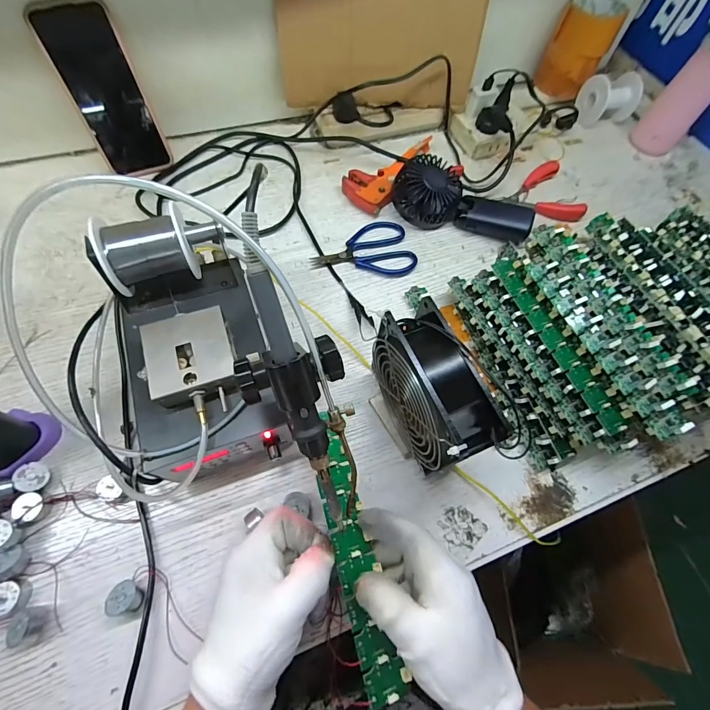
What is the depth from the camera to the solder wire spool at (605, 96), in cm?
57.6
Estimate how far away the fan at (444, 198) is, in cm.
47.3
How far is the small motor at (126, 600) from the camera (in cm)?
27.9
